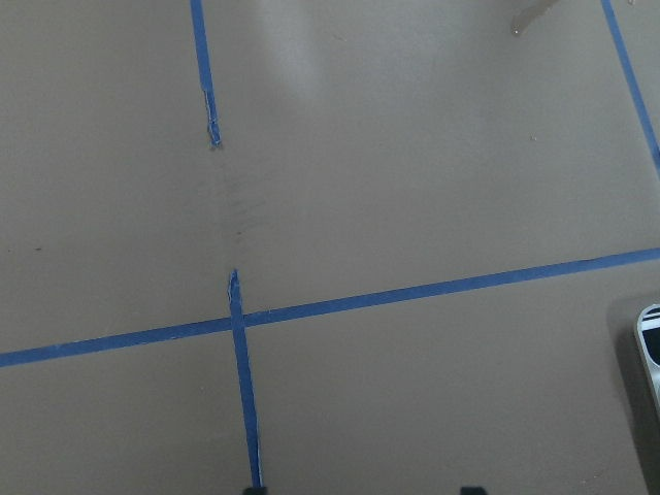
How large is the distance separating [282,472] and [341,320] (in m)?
0.123

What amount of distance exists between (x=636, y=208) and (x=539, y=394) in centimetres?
19.3

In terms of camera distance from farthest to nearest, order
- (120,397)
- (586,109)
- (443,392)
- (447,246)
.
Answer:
(586,109)
(447,246)
(443,392)
(120,397)

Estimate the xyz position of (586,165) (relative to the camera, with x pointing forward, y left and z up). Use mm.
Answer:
(438, -234, 78)

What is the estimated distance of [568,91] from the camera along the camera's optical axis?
45.2cm

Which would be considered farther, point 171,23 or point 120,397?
point 171,23

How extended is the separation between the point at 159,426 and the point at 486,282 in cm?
28.4

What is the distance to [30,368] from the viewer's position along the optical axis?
358 mm

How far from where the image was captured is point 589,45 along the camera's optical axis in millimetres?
465

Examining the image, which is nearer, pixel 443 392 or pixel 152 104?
pixel 443 392

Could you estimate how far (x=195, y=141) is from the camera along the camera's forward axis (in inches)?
16.03

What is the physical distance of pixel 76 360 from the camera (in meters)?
0.362

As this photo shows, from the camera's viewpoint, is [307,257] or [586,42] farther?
[586,42]

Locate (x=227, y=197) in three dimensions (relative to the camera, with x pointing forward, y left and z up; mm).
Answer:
(400, 86, 44)

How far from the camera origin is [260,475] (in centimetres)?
35.8

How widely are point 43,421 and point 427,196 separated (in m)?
0.348

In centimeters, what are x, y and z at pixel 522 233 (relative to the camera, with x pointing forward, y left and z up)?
(41.9, -16.7, 1.5)

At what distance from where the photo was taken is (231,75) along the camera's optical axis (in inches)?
16.65

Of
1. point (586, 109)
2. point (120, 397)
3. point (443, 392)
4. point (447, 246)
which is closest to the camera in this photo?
point (120, 397)

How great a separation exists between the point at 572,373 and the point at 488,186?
17.3cm

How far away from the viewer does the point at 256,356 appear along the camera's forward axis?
37.6 centimetres

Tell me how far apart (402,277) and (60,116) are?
12.46 inches

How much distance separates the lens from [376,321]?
1.282 feet
